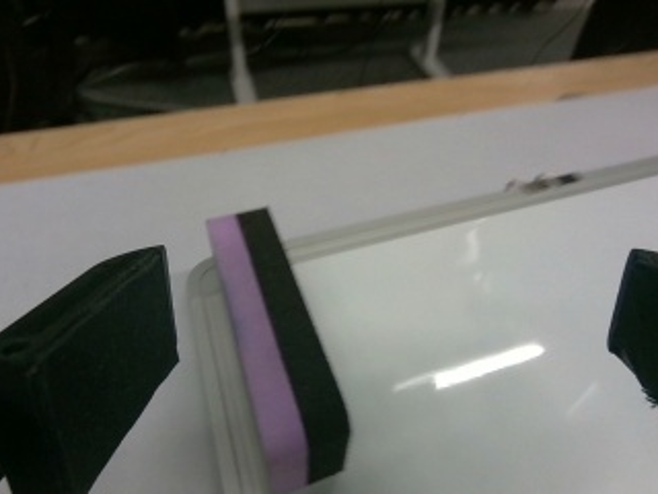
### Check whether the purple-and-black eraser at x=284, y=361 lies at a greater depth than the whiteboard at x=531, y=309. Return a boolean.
false

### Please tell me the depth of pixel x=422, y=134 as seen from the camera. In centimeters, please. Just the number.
35.0

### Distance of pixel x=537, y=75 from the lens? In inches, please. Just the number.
18.2

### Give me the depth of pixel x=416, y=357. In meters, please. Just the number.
0.207

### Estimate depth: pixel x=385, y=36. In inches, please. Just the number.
77.2

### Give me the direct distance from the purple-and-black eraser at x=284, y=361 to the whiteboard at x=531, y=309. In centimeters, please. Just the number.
14.2

